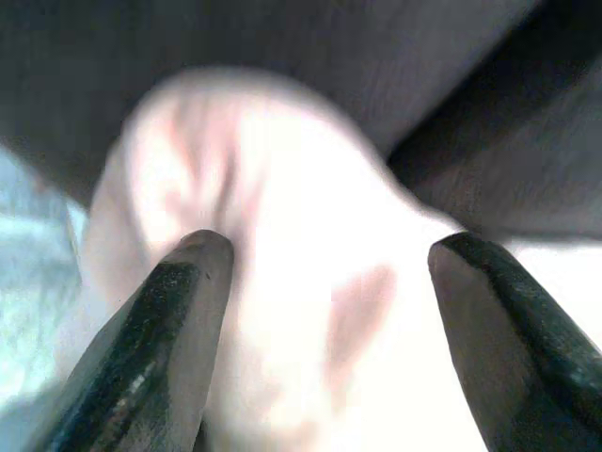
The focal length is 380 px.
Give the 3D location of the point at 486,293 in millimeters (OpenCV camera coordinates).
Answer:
(35, 13, 73)

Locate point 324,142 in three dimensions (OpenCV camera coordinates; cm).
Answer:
(0.6, -2.5, 11.6)

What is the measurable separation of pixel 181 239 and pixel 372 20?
0.08 m

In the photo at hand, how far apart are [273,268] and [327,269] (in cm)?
1.8

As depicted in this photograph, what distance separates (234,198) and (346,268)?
4.0 centimetres

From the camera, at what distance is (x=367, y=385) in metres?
0.11

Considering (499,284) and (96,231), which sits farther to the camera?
(96,231)

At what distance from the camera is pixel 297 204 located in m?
0.11

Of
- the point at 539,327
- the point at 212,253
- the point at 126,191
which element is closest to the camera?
the point at 539,327

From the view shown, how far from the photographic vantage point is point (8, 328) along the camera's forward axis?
0.35 m

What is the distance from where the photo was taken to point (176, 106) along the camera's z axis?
0.355ft

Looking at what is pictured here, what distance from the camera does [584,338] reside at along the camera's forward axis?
0.06m

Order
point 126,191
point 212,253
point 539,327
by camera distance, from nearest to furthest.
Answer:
point 539,327 → point 212,253 → point 126,191

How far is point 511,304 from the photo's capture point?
2.62 inches

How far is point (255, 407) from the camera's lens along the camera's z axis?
0.327 ft

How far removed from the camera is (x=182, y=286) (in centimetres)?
6.8

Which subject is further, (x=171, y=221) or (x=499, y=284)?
(x=171, y=221)

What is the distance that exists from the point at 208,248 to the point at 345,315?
0.05m

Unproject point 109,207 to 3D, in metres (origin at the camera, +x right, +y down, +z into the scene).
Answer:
(-0.059, -0.005, 0.114)

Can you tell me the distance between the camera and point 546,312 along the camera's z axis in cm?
6.3

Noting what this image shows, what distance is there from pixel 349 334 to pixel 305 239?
0.103 ft

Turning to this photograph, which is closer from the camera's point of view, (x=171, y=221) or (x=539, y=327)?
(x=539, y=327)
